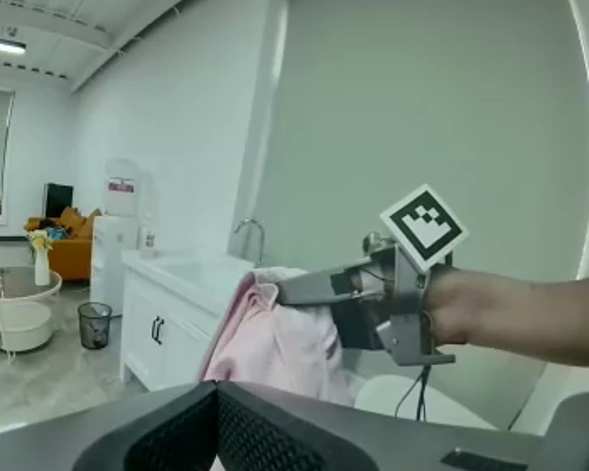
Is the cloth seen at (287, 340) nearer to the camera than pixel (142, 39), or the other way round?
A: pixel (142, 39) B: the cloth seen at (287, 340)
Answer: B
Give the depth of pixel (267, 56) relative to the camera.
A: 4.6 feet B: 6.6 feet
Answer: A
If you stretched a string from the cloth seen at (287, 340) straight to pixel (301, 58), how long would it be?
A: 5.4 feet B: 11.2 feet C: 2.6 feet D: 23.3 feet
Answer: A
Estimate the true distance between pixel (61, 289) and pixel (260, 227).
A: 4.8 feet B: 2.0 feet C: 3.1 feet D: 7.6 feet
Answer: D
